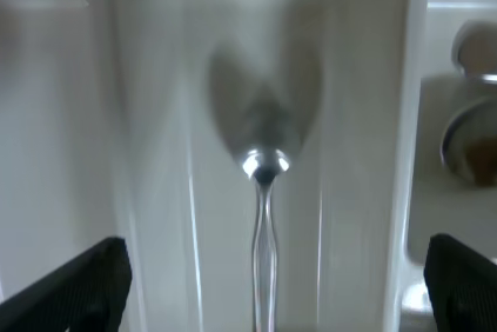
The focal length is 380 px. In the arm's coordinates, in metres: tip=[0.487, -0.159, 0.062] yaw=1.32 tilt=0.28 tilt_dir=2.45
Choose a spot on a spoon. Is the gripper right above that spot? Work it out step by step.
Spoon: pixel (270, 138)
Spot straight below the gripper: (259, 173)
Error right in the image ≈ 0.005 m
Error up in the image ≈ 0.014 m
Image right, in the arm's axes = (cos(yaw), sin(yaw)) = (cos(1.32), sin(1.32)) = (0.248, 0.969)
Image up, in the arm's axes = (-sin(yaw), cos(yaw)) = (-0.969, 0.248)
Move = error right × image right + error up × image up = 0.005 × (0.248, 0.969) + 0.014 × (-0.969, 0.248) = (-0.012, 0.008) m
New position = tip + move = (0.487, -0.159) + (-0.012, 0.008) = (0.475, -0.151) m
Length of the move = √((-0.012)² + 0.008²) = 0.014 m
Lined up (within 0.02 m)? 0.014 < 0.02, so yes
